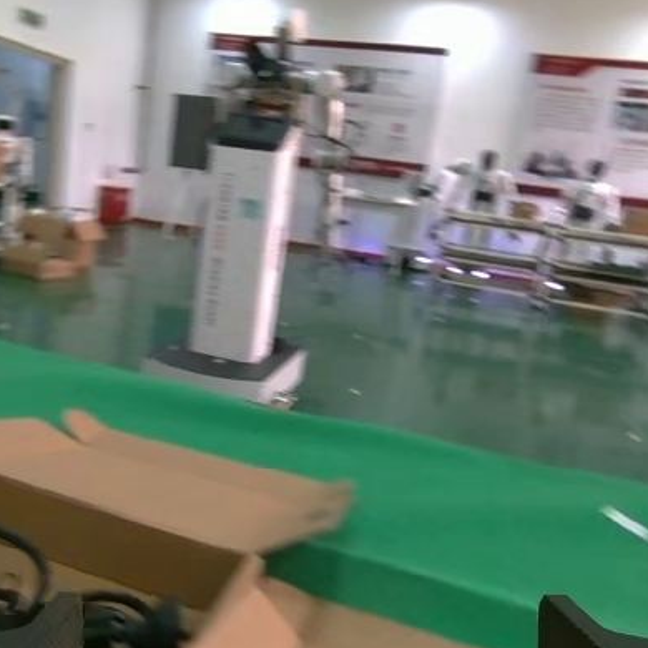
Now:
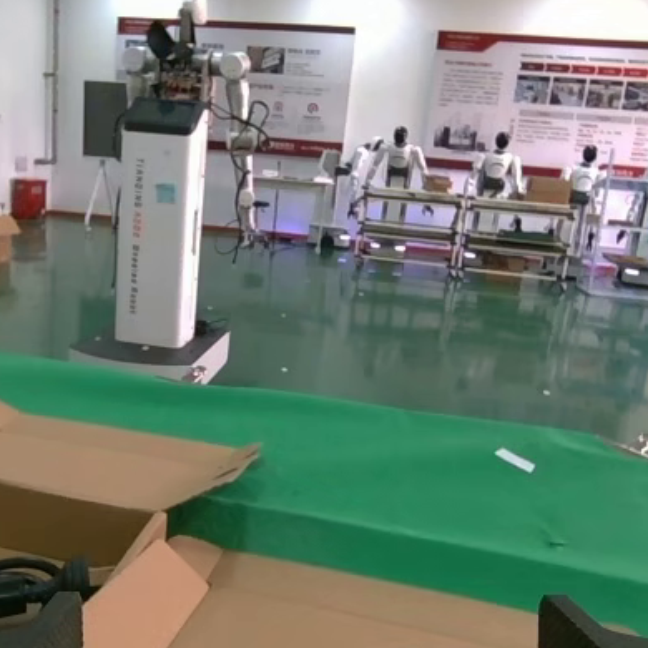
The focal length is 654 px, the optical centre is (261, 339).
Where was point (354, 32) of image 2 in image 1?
[448, 53]
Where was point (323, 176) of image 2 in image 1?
[404, 197]
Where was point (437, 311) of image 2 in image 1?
[516, 341]
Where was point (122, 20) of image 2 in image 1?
[216, 36]
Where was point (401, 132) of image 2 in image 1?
[489, 155]
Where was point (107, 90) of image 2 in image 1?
[196, 104]
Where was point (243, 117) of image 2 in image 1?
[331, 135]
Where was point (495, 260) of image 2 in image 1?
[584, 292]
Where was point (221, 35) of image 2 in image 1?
[312, 53]
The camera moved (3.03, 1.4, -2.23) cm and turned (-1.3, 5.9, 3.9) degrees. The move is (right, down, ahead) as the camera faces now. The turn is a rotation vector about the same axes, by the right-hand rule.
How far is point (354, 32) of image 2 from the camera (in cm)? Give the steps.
In image 1: (448, 53)
Lens distortion: small
Without the rotation = (448, 53) rotated by (1.3, -5.9, -3.9) degrees = (359, 32)
Disparity in x = 359 - 354 = 5 px, too small to triangulate
Estimated depth: about 609.0 cm
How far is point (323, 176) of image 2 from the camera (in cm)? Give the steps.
In image 1: (404, 197)
Lens distortion: small
Without the rotation = (404, 197) rotated by (1.3, -5.9, -3.9) degrees = (325, 177)
Disparity in x = 325 - 323 = 2 px, too small to triangulate
Estimated depth: about 629.3 cm
